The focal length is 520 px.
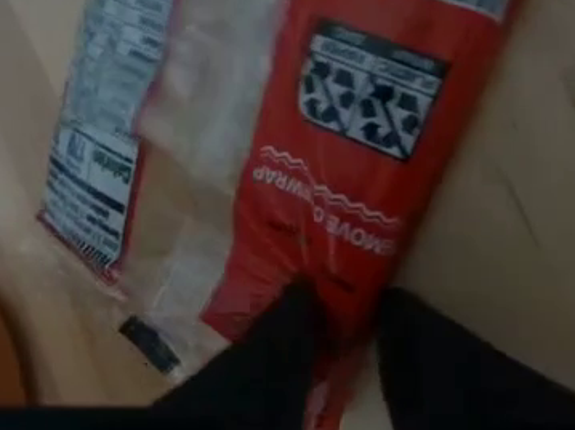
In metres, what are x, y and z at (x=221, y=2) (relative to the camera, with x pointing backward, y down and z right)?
(-0.116, -0.047, -0.015)

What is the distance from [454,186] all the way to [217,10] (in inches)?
2.58

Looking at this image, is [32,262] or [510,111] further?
[32,262]

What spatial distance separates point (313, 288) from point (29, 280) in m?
0.097

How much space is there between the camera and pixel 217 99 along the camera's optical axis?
0.389 feet

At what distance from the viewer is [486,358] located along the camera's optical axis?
7.0 centimetres

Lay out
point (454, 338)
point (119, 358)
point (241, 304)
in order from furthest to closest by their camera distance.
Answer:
point (119, 358) → point (241, 304) → point (454, 338)

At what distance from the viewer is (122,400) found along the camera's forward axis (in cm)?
13.8

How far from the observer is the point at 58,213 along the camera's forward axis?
0.143 metres

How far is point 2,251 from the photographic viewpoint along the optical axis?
0.159m

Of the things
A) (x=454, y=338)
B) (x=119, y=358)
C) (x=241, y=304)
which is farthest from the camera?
(x=119, y=358)

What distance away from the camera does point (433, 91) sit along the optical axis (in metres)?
0.085

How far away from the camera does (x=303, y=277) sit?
101mm

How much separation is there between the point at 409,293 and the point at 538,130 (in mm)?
38

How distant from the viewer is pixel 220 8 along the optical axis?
0.382 feet

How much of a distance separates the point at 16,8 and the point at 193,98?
0.230ft

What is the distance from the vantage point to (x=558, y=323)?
0.088 meters

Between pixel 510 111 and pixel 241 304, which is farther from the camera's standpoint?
pixel 241 304

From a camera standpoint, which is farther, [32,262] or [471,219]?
[32,262]

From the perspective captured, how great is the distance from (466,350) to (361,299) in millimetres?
26

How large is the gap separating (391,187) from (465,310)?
0.091 ft

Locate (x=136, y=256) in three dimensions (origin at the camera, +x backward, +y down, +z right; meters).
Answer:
(-0.132, 0.011, -0.038)

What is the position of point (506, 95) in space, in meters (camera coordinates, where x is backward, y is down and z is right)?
(-0.090, -0.021, 0.039)
